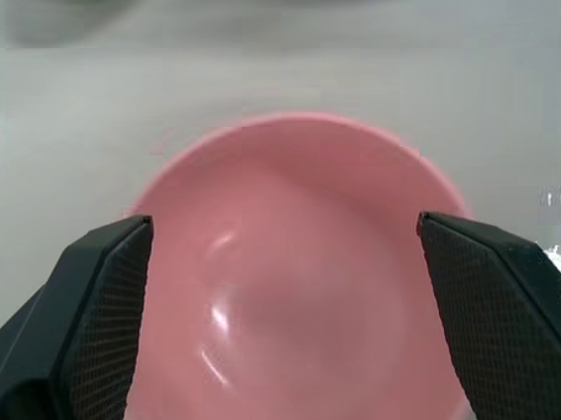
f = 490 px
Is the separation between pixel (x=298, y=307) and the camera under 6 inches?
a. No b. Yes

a. No

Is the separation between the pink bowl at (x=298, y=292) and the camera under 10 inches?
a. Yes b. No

a. Yes

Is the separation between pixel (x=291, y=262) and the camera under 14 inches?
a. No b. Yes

b. Yes

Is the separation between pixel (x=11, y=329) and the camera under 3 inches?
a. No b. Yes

b. Yes

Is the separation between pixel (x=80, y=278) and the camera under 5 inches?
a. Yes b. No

a. Yes

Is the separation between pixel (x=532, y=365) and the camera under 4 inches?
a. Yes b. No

a. Yes

